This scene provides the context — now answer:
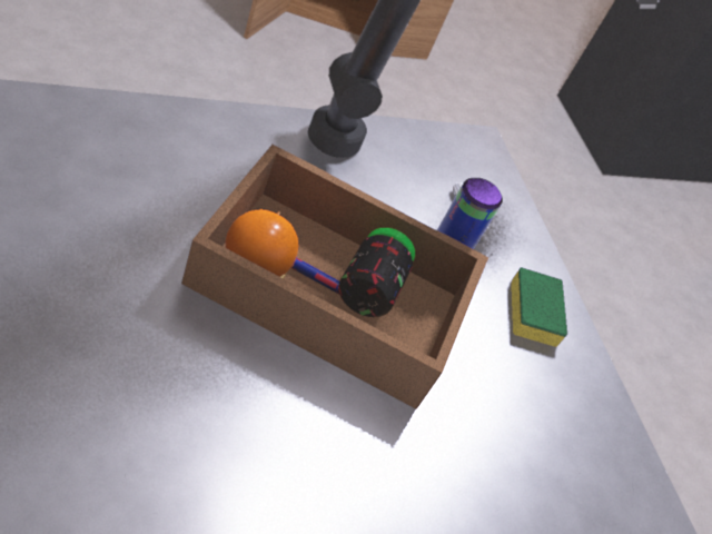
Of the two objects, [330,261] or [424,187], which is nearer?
[330,261]

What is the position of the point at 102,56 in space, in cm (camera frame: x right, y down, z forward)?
(-72.5, -60.4, 239.8)

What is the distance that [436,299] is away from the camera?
1.047 metres

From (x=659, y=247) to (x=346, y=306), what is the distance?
1917 mm

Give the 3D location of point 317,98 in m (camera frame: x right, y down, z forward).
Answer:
(-0.119, -0.521, 2.587)

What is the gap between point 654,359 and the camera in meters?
2.299

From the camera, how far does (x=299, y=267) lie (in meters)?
0.994

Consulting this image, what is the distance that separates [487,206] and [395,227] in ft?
0.381

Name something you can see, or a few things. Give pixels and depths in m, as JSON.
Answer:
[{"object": "sponge", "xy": [539, 307], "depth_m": 1.058}, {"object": "jar", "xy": [377, 273], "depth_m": 0.932}, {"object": "can", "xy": [471, 211], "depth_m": 0.997}]

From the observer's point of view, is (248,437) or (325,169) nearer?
(248,437)

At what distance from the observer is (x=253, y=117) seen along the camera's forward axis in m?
1.169

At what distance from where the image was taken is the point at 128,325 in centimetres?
88.4

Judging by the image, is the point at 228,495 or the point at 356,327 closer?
the point at 228,495

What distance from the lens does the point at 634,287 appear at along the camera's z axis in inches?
97.45

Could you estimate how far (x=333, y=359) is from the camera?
0.929 metres

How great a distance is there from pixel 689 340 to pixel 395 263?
1.717 meters

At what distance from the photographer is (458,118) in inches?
108.58

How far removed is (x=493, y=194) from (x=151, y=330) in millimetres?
428
